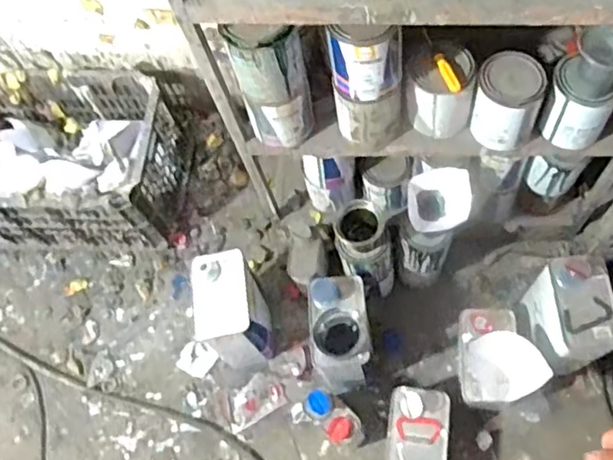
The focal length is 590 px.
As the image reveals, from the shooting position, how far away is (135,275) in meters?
1.528

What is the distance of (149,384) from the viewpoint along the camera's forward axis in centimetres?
142.1

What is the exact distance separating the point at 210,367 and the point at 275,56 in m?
0.806

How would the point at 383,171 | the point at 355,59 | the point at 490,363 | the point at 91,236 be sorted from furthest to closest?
1. the point at 91,236
2. the point at 383,171
3. the point at 490,363
4. the point at 355,59

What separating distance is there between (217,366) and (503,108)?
865 millimetres

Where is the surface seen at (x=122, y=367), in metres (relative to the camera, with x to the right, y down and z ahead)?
(-0.404, 0.303, 1.439)

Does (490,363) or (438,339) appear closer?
(490,363)

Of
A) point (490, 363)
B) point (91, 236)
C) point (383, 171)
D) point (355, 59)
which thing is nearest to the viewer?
point (355, 59)

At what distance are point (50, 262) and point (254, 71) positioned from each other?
951 mm

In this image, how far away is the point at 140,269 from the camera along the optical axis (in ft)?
5.022

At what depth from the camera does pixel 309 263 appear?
1286 millimetres

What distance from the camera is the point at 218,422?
1.356 m

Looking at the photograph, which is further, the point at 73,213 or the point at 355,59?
the point at 73,213

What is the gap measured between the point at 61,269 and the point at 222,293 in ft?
1.829

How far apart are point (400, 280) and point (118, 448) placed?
0.700 meters

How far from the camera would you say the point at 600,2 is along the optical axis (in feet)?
2.216

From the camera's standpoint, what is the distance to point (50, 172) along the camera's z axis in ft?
4.946

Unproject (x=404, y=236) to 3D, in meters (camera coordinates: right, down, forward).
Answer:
(0.208, 0.011, 1.211)

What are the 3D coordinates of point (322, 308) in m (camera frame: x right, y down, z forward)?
(0.037, 0.145, 1.155)

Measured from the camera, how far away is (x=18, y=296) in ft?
5.073

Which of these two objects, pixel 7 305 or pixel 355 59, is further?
pixel 7 305

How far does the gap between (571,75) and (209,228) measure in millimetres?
990

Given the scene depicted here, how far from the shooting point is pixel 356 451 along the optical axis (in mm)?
1305
